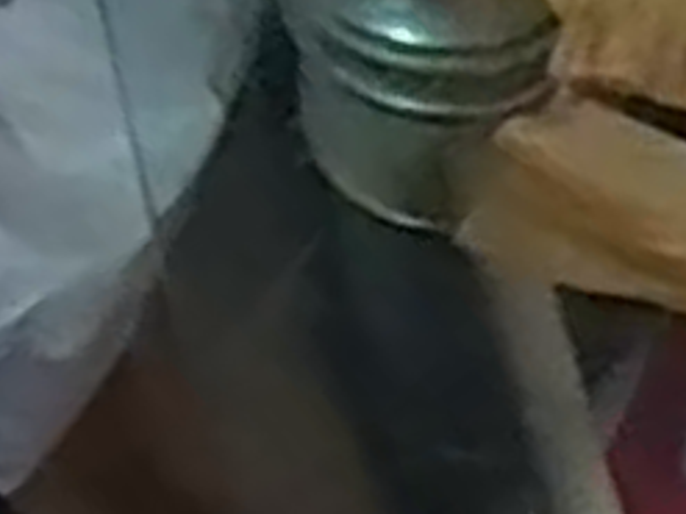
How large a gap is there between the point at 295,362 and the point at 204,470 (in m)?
0.045

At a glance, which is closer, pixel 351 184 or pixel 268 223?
pixel 351 184

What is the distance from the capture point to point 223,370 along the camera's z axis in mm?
621

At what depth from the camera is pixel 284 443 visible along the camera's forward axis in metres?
0.640

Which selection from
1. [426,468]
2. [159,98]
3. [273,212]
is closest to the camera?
[159,98]

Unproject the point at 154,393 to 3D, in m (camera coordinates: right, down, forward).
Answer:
(-0.055, 0.040, 0.619)

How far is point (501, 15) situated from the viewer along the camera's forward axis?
1.453 ft

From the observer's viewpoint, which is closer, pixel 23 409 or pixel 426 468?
pixel 23 409

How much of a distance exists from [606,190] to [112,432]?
0.284 meters

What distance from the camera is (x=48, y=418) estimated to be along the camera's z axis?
1.716ft

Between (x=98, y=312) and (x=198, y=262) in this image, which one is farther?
(x=198, y=262)

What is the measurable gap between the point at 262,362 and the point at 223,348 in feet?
0.045

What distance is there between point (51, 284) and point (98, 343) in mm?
30

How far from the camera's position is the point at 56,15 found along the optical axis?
1.690 feet

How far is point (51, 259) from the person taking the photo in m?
0.496

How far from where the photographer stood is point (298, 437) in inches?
25.19

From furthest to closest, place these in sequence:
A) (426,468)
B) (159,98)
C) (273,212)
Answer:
(426,468)
(273,212)
(159,98)

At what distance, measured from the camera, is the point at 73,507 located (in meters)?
0.635

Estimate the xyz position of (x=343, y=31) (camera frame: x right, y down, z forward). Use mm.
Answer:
(0, -50, 471)

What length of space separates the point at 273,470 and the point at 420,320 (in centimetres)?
6.6

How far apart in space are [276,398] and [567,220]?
27.2 cm

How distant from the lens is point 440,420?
2.114 feet

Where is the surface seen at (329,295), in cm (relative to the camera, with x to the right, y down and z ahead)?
(-0.4, 1.1, 61.5)
